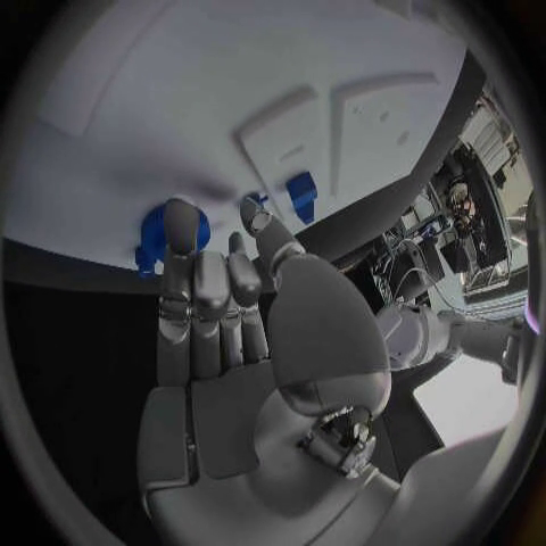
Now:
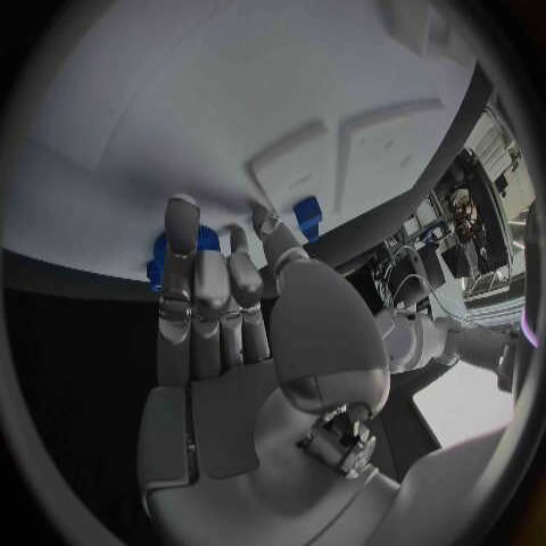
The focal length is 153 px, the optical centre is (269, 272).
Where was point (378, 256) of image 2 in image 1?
[376, 251]
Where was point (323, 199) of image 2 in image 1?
[318, 176]
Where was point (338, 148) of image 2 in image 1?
[331, 119]
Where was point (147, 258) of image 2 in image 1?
[135, 244]
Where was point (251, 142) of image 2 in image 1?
[238, 109]
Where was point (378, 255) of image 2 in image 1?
[376, 249]
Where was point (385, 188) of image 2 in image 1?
[382, 170]
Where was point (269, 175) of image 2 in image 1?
[258, 145]
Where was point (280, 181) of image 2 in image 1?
[270, 152]
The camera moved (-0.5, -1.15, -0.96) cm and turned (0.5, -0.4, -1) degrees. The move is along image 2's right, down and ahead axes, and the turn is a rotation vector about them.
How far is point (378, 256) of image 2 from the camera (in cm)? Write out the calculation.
Match in image 1: (376, 251)
Lens distortion: too large to triangulate
Estimated depth ≈ 124.5 cm
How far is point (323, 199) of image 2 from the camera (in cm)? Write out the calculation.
Match in image 1: (318, 176)
Lens distortion: too large to triangulate
Estimated depth ≈ 14.1 cm
